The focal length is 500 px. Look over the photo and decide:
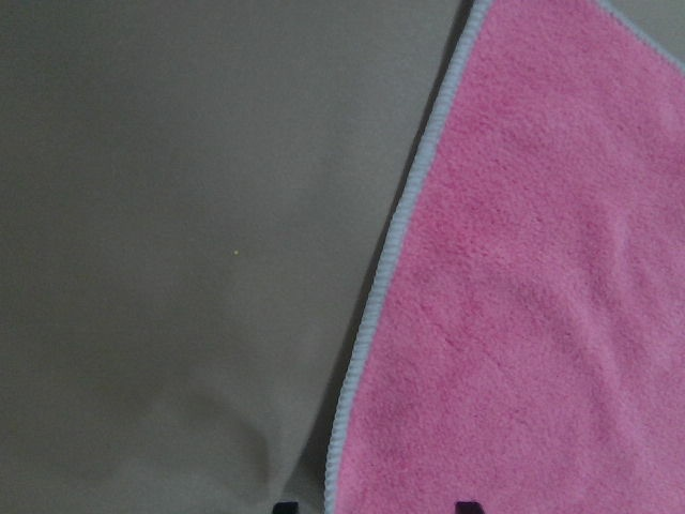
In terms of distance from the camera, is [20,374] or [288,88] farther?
[288,88]

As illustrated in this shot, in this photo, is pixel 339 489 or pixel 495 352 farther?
pixel 495 352

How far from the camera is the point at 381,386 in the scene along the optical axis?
0.18 metres

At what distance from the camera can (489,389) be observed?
0.20m

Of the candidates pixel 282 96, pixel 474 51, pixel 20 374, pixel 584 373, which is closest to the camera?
pixel 20 374

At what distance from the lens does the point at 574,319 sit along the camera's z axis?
0.21m

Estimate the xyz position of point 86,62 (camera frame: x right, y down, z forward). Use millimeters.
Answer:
(-76, -58, 146)

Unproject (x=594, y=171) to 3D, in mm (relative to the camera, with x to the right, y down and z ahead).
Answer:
(107, -37, 210)

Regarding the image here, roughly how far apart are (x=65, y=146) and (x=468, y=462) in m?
0.18

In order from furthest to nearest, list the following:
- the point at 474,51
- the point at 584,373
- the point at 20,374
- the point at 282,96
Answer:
the point at 584,373 > the point at 474,51 > the point at 282,96 > the point at 20,374

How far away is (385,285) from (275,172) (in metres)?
0.06

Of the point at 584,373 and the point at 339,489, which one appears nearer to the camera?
the point at 339,489

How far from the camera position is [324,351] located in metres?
0.18

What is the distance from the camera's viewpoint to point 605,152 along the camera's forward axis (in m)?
0.21

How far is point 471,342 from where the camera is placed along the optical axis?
192 millimetres

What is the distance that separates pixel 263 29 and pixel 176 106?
0.04 meters

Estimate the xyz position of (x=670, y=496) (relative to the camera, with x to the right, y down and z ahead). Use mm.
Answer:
(156, 113, 235)

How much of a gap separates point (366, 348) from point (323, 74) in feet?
0.32

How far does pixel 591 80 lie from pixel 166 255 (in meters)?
0.18

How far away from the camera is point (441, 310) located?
18.8 cm

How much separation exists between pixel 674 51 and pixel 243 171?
0.688 ft

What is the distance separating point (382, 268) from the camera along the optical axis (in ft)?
0.59

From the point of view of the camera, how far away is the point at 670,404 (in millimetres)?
233
